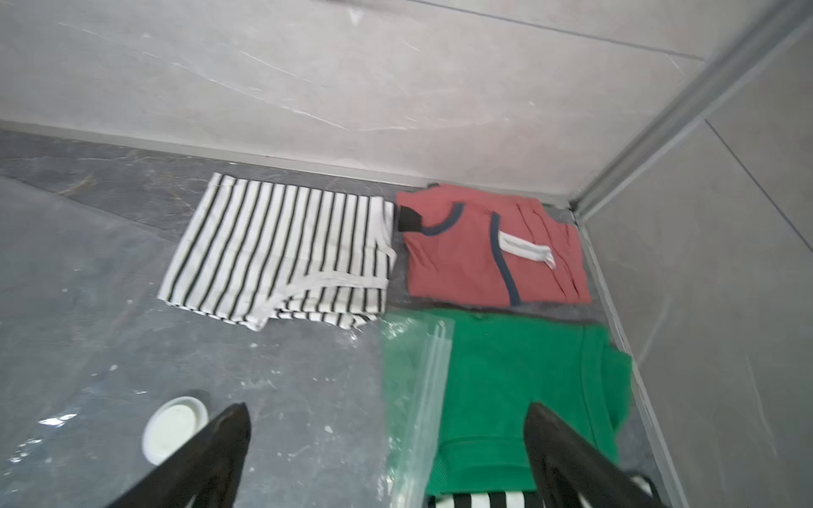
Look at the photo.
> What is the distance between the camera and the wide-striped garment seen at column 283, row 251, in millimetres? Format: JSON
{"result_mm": 382}
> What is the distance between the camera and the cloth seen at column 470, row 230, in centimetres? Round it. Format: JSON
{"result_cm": 43}
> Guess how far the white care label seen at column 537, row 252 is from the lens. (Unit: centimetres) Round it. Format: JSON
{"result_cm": 43}
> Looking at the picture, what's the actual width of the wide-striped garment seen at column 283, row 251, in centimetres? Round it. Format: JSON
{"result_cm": 27}
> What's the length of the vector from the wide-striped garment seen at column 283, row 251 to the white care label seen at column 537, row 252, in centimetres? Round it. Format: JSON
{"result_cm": 37}
